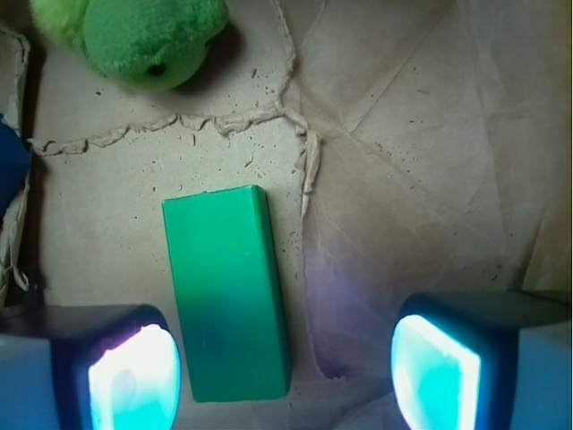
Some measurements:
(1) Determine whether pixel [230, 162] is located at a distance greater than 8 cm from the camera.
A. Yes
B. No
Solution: A
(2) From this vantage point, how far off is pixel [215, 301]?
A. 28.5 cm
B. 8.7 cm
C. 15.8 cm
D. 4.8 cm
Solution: B
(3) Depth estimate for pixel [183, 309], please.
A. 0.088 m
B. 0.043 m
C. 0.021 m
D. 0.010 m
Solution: A
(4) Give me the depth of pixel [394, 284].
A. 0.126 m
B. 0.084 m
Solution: B
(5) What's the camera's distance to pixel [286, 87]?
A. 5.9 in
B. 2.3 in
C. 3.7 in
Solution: C
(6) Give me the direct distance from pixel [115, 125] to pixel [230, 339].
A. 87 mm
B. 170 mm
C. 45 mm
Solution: A
